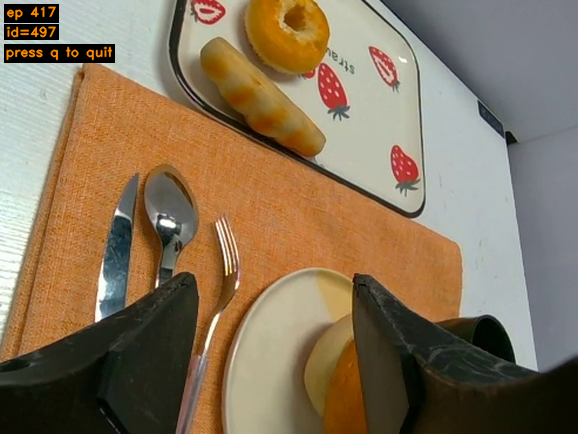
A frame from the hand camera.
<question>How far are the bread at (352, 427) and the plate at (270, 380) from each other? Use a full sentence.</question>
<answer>Going straight from the bread at (352, 427) to the plate at (270, 380) covers 7.0 centimetres.</answer>
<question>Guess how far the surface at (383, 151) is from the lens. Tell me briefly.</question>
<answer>The depth of the surface at (383, 151) is 54.8 centimetres.</answer>
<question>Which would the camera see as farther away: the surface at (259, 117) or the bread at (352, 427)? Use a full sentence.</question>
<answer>As for the surface at (259, 117) and the bread at (352, 427), the farther away is the surface at (259, 117).</answer>
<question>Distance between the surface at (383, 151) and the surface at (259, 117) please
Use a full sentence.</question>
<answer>The distance from the surface at (383, 151) to the surface at (259, 117) is 23.0 centimetres.</answer>
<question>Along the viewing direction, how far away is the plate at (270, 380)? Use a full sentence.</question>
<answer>From where the picture was taken, the plate at (270, 380) is about 33.8 centimetres away.</answer>
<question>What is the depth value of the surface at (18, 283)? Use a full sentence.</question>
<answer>In camera coordinates, the surface at (18, 283) has a depth of 24.7 centimetres.</answer>
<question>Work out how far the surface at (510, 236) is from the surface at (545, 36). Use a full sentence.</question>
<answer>A straight line from the surface at (510, 236) to the surface at (545, 36) would be 31.9 centimetres long.</answer>
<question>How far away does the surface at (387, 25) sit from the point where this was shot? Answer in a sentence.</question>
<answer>The distance from the camera to the surface at (387, 25) comes out to 62.4 centimetres.</answer>
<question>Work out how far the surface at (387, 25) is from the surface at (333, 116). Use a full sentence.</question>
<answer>The actual distance between the surface at (387, 25) and the surface at (333, 116) is close to 21.5 centimetres.</answer>
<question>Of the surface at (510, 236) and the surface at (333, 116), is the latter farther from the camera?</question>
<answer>nope</answer>
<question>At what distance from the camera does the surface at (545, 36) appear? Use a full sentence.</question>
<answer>In this image, the depth of the surface at (545, 36) is roughly 70.5 centimetres.</answer>
